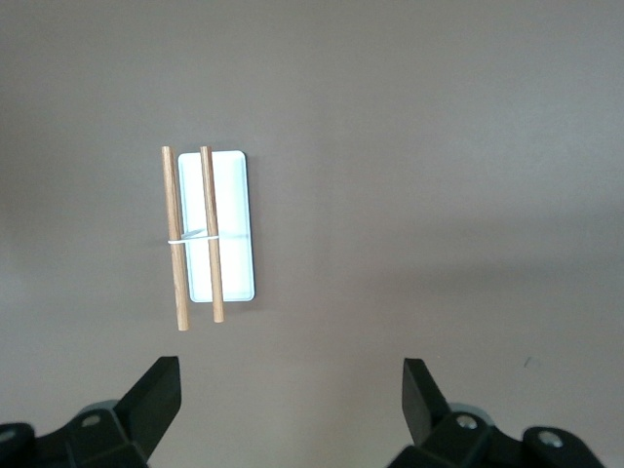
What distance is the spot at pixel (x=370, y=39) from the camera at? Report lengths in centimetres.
It's 56.3 cm away.
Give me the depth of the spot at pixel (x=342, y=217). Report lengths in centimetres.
Roughly 59.9 cm from the viewpoint.
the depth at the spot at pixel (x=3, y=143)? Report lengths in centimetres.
I'd estimate 60.4 cm.
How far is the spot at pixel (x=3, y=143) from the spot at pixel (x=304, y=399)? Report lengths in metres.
My estimate is 0.646 m.
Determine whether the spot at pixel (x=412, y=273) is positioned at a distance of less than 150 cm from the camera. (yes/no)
Yes.
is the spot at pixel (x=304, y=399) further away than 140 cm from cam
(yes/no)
No.
